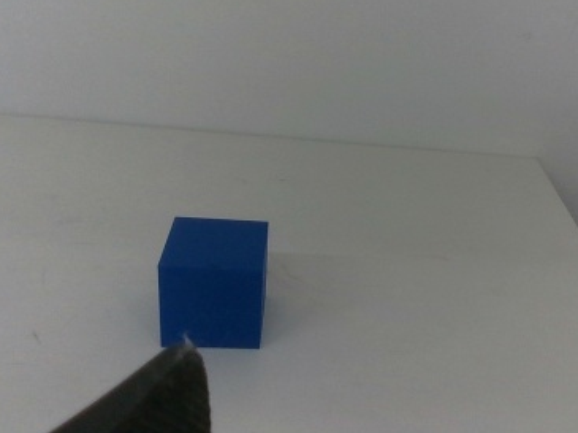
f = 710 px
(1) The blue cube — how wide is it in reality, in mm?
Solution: 53
